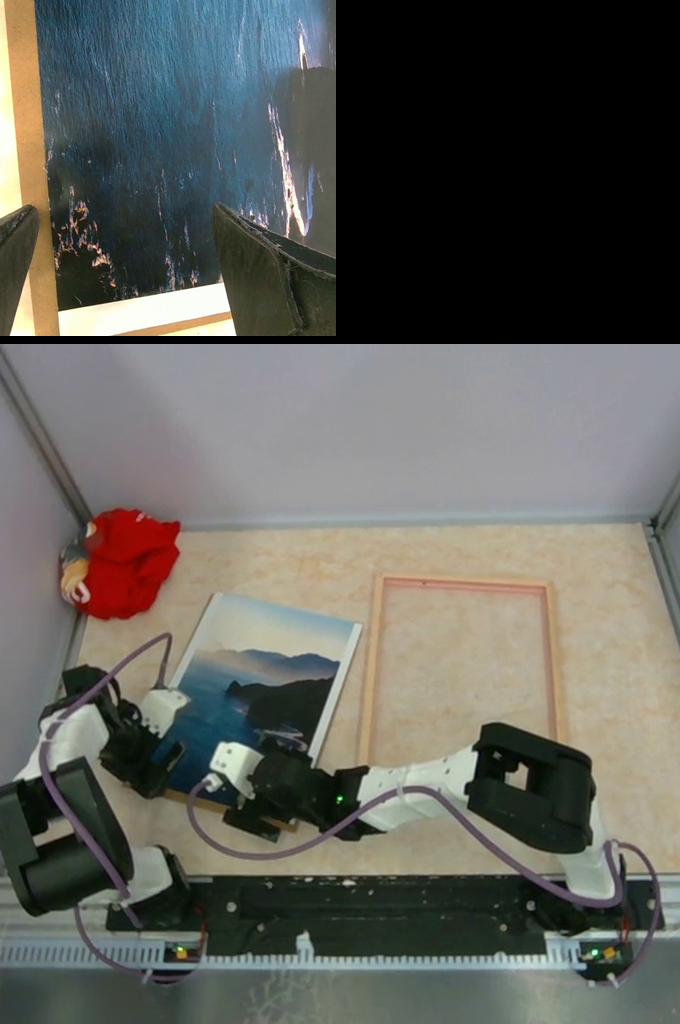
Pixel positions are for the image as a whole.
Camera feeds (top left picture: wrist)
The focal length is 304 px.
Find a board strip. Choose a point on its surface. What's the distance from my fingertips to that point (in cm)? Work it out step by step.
Where the fingertips would meet: pixel (124, 211), depth ≈ 14.9 cm
Board strip: pixel (24, 140), depth ≈ 15.5 cm
Ahead = object depth − fingertip depth = 15.5 − 14.9 = 0.6 cm
Right of the fingertips ≈ -5.1 cm
Down from the fingertips ≈ -3.6 cm
Distance = √(ahead² + right² + down²) = √(0.6² + (-5.1)² + (-3.6)²) = 6.3 cm
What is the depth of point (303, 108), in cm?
19.4
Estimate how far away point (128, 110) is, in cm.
16.9
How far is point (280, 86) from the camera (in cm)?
19.1
